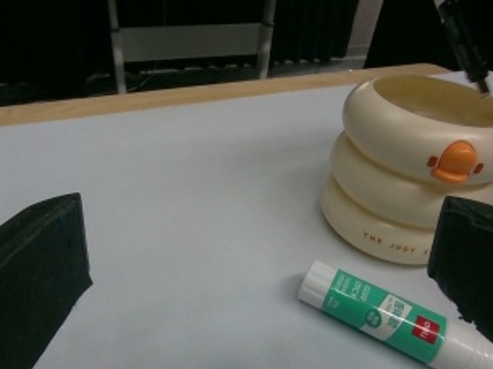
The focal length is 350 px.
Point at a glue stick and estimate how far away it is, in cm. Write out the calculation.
Pixel: (437, 340)
Edges: (393, 346), (414, 304)
Apparent size = √((414 − 393)² + (346 − 304)²) = 47 px
Actual size ≈ 2.4 cm
Depth = focal length × actual size / apparent size = 350 × 2.4 / 47 = 17.9 cm
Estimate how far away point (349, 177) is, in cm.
22.2
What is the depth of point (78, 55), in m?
1.492
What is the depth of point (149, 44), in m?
1.633
